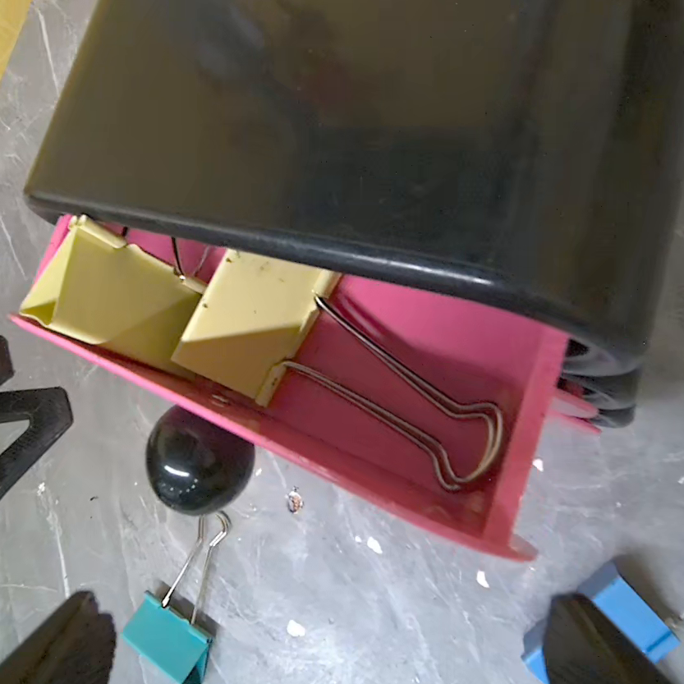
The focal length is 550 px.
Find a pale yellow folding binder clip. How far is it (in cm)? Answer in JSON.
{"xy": [106, 295], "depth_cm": 17.6}
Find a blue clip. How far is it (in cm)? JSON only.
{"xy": [161, 634], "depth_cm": 31.0}
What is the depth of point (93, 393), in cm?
39.7
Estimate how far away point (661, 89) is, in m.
0.108
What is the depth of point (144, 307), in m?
0.183
